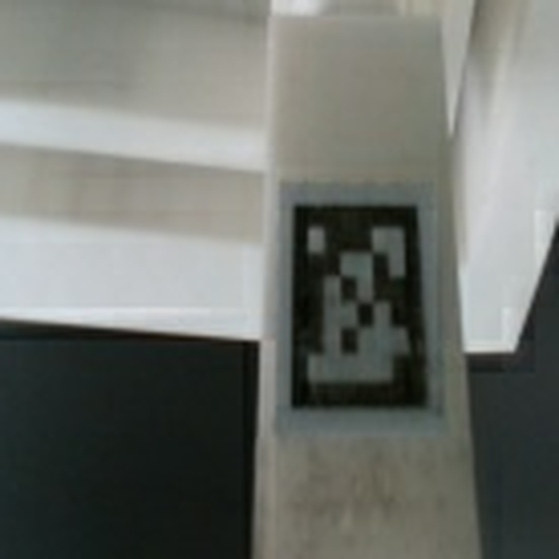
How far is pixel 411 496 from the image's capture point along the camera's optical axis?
85mm

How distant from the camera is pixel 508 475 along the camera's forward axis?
9.55 inches

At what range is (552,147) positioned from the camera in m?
0.142

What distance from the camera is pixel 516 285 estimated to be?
16.1cm

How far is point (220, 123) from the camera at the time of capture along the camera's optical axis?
5.65 inches

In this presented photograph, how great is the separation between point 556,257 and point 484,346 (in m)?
0.043

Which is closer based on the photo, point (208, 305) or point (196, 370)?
point (208, 305)

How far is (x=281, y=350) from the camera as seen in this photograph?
93 millimetres

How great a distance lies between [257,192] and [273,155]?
5.5cm

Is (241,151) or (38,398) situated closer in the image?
(241,151)

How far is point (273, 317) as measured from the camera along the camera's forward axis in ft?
0.311

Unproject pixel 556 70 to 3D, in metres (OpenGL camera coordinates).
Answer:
(0.060, 0.026, -0.134)

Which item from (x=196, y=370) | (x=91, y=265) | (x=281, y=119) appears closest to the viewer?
(x=281, y=119)

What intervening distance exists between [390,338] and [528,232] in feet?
0.250

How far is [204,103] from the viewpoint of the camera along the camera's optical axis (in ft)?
0.478

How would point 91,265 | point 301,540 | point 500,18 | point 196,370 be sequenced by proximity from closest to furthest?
point 301,540 < point 500,18 < point 91,265 < point 196,370

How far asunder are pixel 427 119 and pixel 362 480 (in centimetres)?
3.7

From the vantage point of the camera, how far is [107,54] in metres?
0.151

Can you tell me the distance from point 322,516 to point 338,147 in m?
0.034

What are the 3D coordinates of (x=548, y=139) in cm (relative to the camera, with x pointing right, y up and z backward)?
(6.1, 1.8, -14.1)

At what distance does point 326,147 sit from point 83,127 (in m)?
0.065

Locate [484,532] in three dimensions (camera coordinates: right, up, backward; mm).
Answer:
(85, -59, -259)
